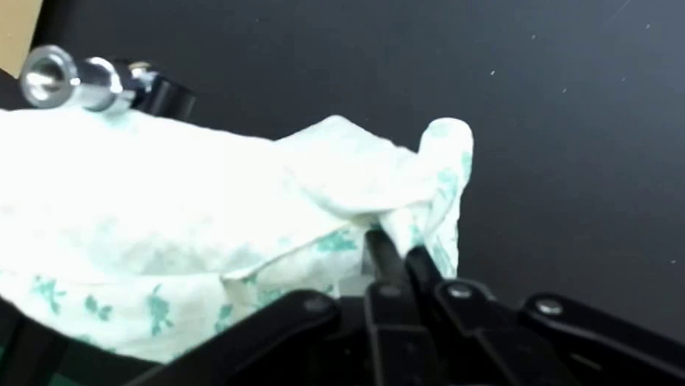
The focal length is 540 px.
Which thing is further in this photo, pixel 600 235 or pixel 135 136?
pixel 600 235

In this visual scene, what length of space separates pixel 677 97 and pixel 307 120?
229mm

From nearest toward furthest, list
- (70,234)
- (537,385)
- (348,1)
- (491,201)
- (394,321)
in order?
1. (537,385)
2. (394,321)
3. (70,234)
4. (348,1)
5. (491,201)

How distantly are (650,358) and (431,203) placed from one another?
2.85 inches

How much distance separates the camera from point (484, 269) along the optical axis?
38.2 cm

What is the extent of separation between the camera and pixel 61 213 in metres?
0.164

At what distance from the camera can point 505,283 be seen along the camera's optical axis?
0.384m

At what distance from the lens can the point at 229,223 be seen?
0.554ft

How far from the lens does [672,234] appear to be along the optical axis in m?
0.374

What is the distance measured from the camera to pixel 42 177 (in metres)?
0.164

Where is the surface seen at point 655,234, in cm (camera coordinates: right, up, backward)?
(20.4, -2.7, -37.4)

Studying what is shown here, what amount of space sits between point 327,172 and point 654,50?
0.893ft

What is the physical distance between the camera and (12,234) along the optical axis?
0.165 meters

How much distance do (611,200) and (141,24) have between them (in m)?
0.327

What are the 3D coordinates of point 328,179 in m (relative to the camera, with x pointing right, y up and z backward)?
(-0.005, 0.004, -0.171)

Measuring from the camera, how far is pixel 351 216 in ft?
0.546

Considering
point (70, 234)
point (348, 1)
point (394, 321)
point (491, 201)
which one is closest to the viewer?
point (394, 321)

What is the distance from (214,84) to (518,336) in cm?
29.7

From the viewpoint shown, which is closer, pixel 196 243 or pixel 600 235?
pixel 196 243

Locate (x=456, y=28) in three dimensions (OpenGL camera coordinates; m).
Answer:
(0.070, 0.102, -0.348)

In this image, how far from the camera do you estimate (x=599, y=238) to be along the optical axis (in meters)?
0.375

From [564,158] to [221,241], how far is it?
26.9 centimetres

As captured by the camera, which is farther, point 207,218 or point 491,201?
point 491,201
